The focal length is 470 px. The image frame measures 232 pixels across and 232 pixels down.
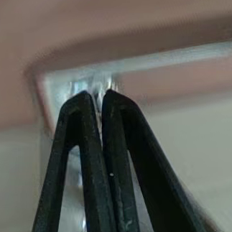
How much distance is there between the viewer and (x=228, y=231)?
0.33 metres

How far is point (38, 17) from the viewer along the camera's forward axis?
0.24m

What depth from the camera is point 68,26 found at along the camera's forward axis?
10.01 inches

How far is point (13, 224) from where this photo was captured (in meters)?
0.30

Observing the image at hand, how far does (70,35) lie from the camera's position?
25.8 cm

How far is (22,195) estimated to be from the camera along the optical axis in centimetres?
28.9

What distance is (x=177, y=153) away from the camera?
32.6 cm

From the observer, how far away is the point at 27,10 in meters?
0.24

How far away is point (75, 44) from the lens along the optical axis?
26.1cm
